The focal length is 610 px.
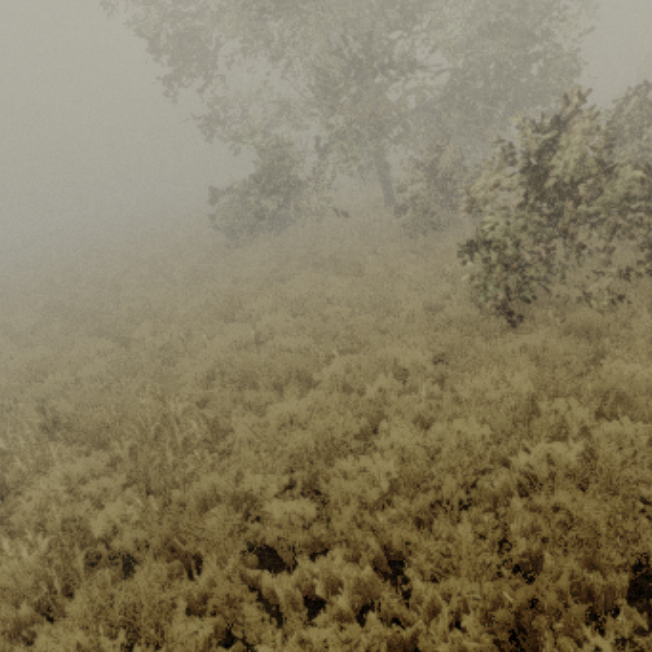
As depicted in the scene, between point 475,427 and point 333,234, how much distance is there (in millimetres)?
15199

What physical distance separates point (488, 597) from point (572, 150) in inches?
274

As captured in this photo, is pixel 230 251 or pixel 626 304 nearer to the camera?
pixel 626 304

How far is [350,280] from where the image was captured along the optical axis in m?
14.2

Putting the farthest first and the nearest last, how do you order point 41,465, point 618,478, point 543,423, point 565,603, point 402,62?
1. point 402,62
2. point 41,465
3. point 543,423
4. point 618,478
5. point 565,603

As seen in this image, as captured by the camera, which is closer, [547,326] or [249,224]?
[547,326]

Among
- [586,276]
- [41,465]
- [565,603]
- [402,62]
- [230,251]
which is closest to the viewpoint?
[565,603]

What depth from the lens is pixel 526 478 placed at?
584 centimetres

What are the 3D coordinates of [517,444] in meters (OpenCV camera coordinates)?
(2.00, 1.27, 6.39)

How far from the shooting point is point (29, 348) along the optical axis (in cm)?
1591

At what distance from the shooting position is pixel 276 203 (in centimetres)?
1900

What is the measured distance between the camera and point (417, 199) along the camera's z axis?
17.4 metres

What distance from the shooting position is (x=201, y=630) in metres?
4.73

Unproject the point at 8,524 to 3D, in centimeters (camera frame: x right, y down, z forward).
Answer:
(-382, 241, 708)

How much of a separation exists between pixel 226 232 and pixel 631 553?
21747mm

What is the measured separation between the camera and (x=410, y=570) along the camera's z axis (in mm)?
4835

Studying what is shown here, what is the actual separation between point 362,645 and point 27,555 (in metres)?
3.70

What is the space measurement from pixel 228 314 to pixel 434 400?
316 inches

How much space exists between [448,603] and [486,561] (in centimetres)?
54

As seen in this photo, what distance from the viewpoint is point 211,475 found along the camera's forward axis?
22.2ft

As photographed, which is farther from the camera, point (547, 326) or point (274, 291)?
point (274, 291)

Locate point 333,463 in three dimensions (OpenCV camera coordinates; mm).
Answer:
(82, 1634, 7046)
